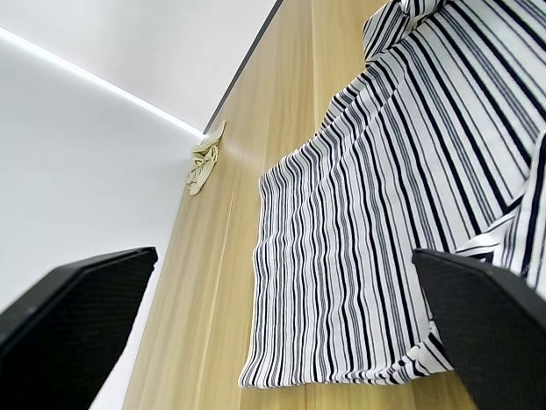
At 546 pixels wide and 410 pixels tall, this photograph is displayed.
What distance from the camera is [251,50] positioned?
88.0cm

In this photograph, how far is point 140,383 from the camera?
0.604 metres

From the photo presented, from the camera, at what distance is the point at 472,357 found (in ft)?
0.198

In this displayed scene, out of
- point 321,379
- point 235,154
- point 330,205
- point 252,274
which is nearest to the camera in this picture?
point 321,379

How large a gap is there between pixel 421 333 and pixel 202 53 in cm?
96.7

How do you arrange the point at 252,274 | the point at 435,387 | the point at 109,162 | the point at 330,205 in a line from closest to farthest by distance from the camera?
1. the point at 435,387
2. the point at 330,205
3. the point at 252,274
4. the point at 109,162

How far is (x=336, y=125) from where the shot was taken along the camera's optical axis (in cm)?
31.1

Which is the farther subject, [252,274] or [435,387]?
[252,274]

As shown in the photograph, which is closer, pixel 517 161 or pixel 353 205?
pixel 517 161

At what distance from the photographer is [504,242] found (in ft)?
0.460

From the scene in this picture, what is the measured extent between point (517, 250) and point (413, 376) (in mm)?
90

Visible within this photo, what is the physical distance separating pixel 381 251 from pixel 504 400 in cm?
16.2

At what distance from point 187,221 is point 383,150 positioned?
668 mm

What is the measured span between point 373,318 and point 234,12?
2.961 ft

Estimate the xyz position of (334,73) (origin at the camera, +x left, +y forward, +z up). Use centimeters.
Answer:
(-8.6, 38.2, 18.2)

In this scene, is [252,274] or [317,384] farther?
[252,274]

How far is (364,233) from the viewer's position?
0.749ft

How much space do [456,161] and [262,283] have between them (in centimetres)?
24.1

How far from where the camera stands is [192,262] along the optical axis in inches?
24.16

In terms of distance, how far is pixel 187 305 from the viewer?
21.17 inches

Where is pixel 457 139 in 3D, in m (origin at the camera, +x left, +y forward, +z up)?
(-0.131, 0.190, 0.047)

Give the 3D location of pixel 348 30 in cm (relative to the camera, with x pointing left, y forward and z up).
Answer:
(-10.8, 39.7, 24.7)

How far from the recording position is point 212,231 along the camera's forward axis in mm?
576
